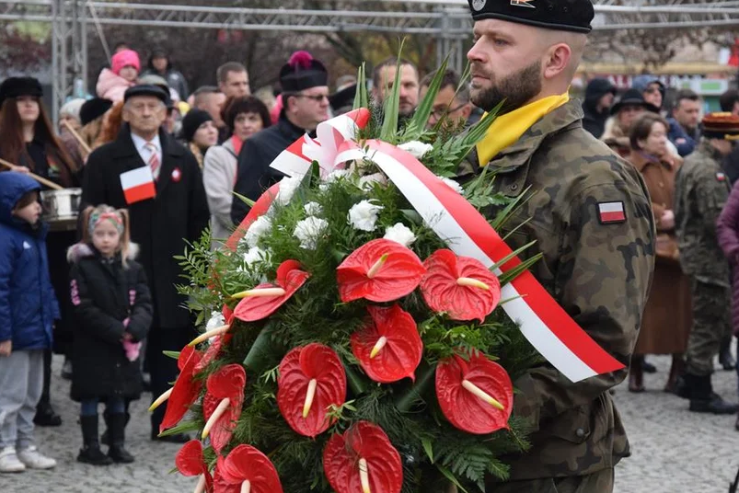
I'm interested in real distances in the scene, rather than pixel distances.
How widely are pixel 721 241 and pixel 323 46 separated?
102 feet

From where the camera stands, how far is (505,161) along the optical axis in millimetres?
3394

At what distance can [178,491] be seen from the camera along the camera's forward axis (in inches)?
287

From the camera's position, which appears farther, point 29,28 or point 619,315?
point 29,28

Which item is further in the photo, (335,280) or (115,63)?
(115,63)

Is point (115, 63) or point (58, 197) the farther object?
point (115, 63)

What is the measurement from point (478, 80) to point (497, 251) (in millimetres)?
528

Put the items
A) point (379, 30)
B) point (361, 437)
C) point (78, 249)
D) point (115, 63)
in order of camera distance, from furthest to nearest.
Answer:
point (379, 30)
point (115, 63)
point (78, 249)
point (361, 437)

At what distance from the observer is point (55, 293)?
9268 mm

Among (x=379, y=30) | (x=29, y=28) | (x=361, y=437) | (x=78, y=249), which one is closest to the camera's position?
(x=361, y=437)

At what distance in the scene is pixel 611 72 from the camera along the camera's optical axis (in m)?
43.8

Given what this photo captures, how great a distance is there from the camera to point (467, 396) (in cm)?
297

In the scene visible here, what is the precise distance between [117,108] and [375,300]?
7553 millimetres

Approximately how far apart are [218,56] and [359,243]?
33.6 m

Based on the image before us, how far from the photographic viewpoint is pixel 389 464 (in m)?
2.92

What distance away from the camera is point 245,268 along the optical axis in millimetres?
3153

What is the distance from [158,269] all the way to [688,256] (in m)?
3.83

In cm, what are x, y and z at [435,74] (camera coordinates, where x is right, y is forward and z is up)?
(17, 353, 44)

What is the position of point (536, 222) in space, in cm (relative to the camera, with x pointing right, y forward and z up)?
(40, 331, 6)

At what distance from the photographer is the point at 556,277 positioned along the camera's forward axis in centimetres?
330

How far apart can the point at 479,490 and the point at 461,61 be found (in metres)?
24.3

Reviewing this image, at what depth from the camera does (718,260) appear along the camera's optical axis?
9834mm

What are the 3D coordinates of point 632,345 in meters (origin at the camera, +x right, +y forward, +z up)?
(0.62, 3.27, -0.23)
